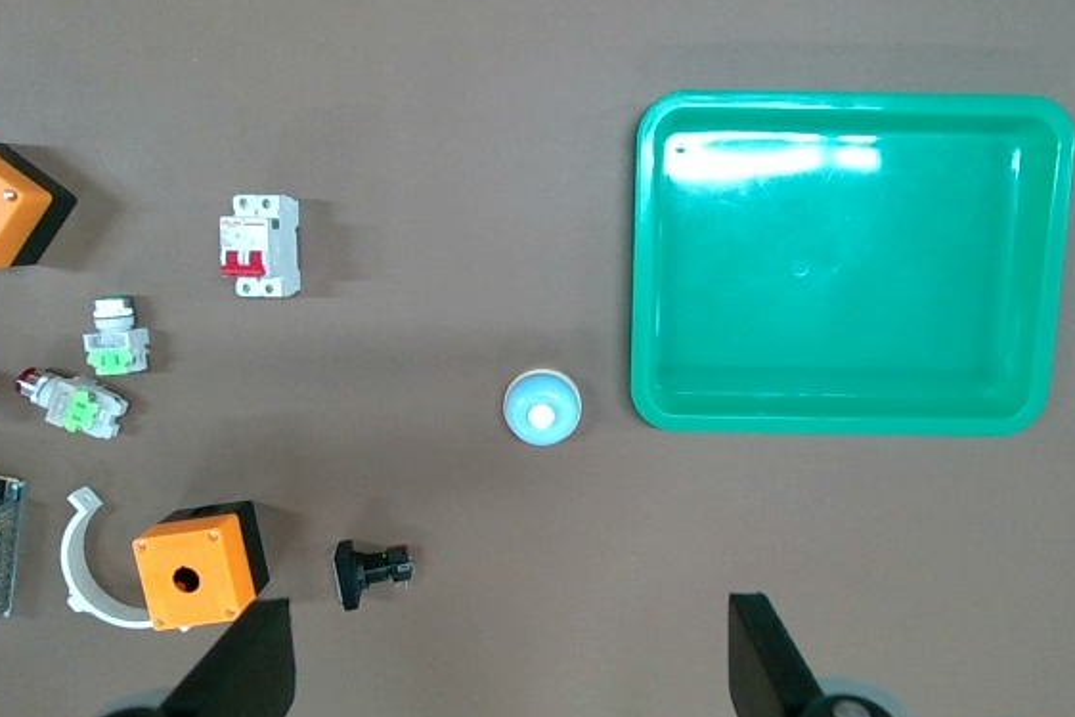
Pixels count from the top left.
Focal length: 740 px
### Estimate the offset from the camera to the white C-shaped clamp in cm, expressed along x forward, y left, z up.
(63.7, 40.8, -22.6)

